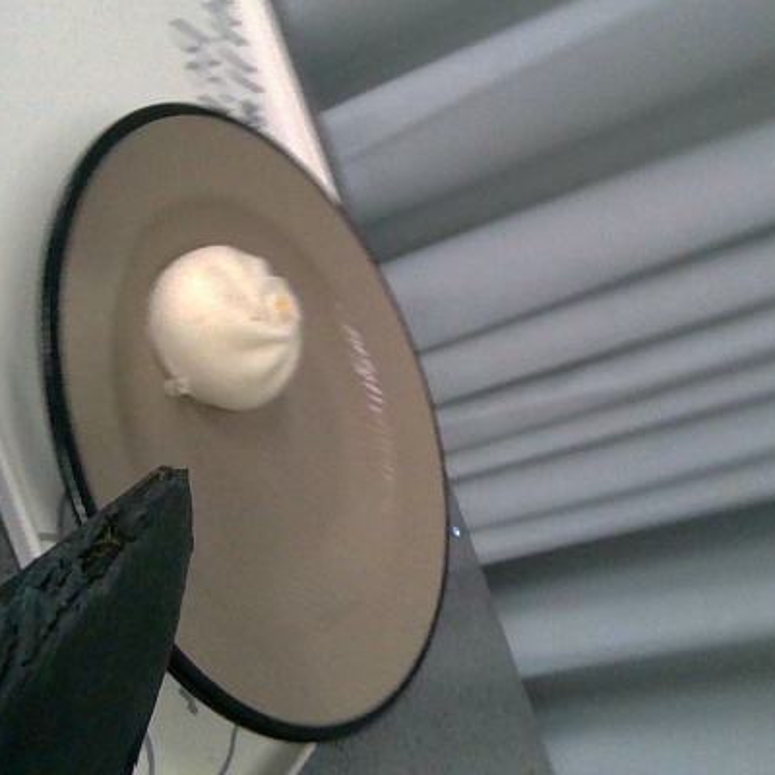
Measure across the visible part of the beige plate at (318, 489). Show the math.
True size ~ 20.7 cm
Edge pixels: (122, 120), (362, 721)
Apparent size = sqrt((362 - 122)**2 + (721 - 120)**2) = 647 px
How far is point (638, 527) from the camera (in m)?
0.486
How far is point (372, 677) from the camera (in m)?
0.269
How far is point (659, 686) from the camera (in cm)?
52.4
